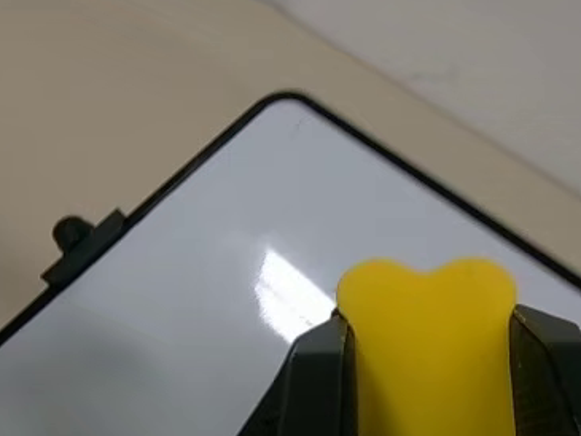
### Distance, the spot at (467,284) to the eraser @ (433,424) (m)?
0.024

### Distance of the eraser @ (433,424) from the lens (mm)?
89

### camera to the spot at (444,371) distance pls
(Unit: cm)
9.3

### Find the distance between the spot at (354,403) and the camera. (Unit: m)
0.083

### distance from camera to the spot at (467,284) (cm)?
10.0

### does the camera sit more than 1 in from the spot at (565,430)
Yes

